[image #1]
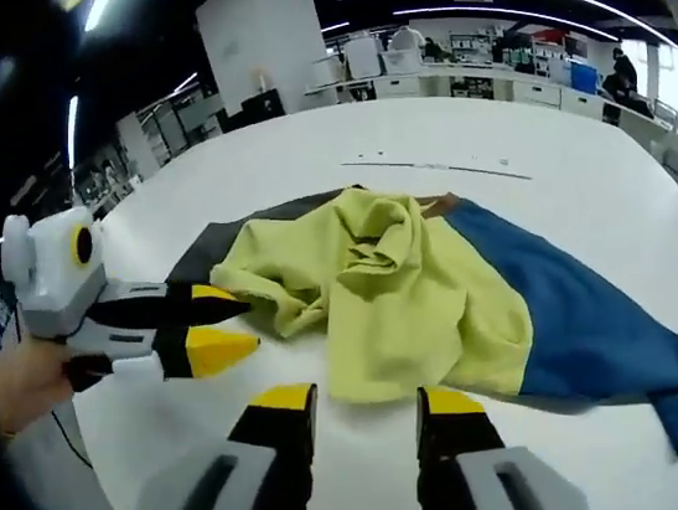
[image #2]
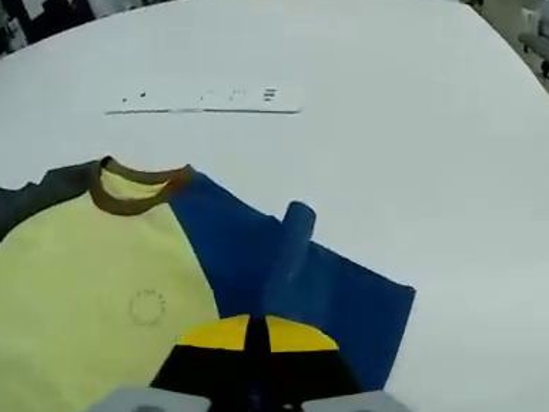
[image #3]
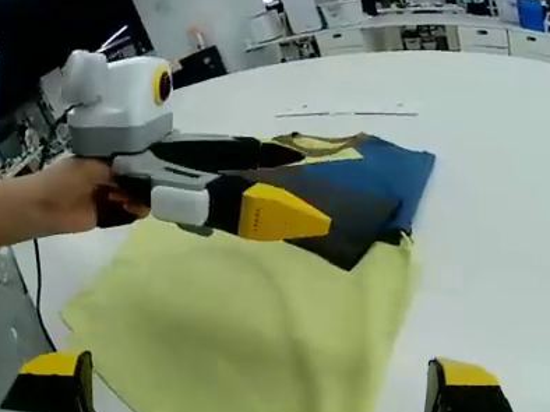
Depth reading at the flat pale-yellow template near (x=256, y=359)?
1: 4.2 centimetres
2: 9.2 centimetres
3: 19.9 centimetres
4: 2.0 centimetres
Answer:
3
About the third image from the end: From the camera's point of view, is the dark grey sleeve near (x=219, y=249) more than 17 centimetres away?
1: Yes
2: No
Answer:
1
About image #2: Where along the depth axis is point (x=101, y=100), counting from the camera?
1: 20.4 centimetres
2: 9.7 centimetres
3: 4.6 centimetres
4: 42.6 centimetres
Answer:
4
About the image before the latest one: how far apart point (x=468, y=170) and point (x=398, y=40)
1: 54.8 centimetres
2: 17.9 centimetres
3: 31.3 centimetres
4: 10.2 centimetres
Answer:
3
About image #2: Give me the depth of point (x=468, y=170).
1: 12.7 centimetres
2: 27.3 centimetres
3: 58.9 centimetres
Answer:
2
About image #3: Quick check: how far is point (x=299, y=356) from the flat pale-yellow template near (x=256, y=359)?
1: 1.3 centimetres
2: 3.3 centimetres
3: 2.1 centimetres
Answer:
2
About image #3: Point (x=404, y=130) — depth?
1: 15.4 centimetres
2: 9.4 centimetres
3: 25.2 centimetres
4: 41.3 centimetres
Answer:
4
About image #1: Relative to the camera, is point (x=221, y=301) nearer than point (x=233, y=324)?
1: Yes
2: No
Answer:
1
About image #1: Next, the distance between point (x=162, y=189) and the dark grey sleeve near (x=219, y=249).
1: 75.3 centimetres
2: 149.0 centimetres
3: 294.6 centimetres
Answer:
1
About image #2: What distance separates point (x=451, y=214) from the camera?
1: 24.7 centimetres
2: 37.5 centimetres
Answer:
1
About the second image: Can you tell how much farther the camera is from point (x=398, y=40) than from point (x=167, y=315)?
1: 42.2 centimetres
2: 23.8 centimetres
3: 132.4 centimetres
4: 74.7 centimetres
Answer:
2
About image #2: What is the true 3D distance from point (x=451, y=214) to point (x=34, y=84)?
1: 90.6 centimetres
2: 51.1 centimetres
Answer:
1
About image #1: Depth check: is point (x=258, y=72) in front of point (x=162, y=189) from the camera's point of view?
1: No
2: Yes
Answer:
1
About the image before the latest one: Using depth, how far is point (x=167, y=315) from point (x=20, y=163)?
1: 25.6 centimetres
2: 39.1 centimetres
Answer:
2
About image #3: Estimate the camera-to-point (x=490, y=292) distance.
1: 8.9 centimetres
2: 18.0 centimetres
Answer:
2
